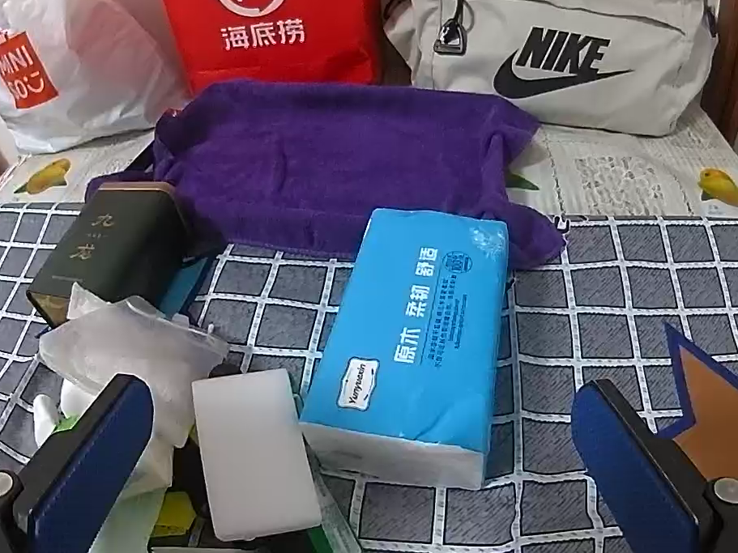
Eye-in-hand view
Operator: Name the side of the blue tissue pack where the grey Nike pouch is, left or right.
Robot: right
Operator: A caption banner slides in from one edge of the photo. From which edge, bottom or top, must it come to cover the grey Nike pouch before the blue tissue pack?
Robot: top
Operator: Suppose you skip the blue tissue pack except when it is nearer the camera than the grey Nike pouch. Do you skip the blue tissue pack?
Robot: no
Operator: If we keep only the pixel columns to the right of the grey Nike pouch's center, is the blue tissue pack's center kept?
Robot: no
